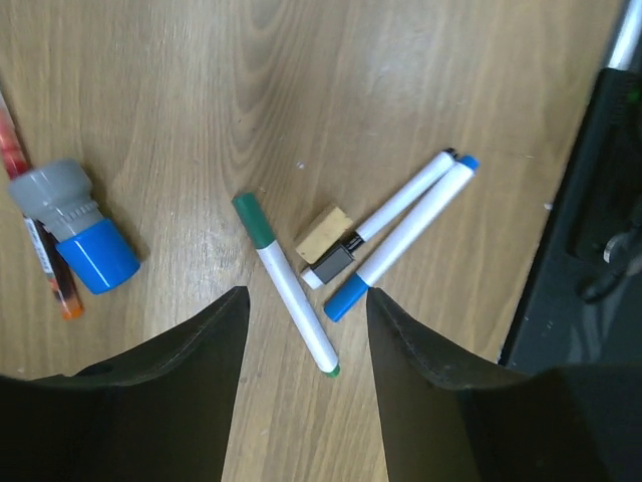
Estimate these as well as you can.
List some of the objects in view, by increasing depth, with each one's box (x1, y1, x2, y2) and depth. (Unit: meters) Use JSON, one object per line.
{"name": "gray and blue bottle", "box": [9, 159, 140, 294], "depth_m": 0.177}
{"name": "small wooden block", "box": [295, 204, 352, 264], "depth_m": 0.206}
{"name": "red pen", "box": [0, 92, 84, 319], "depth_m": 0.208}
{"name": "green marker", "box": [232, 193, 340, 378], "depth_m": 0.210}
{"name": "blue marker", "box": [324, 157, 478, 321], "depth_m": 0.222}

